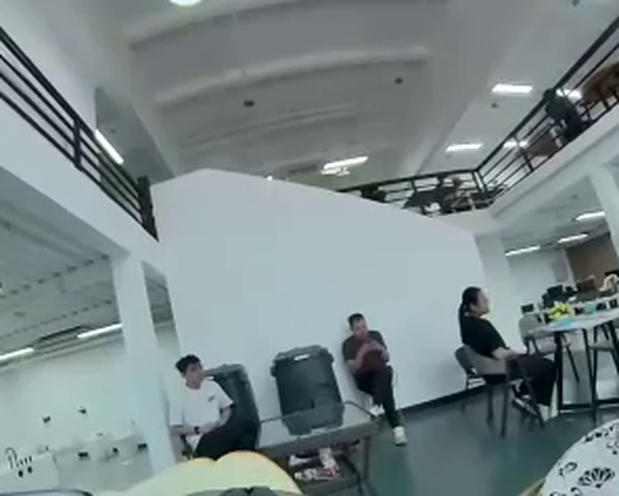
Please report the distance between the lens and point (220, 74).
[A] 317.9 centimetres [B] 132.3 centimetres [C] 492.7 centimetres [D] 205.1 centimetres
[C]
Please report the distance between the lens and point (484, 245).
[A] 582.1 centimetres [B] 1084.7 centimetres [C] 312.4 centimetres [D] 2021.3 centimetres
[A]
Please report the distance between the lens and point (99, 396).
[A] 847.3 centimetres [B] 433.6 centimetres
[B]
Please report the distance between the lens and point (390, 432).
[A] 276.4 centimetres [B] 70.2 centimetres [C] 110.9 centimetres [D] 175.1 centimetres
[A]
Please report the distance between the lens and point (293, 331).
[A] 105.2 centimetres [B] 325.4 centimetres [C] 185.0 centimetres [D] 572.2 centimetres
[B]
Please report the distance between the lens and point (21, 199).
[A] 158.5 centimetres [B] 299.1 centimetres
[A]
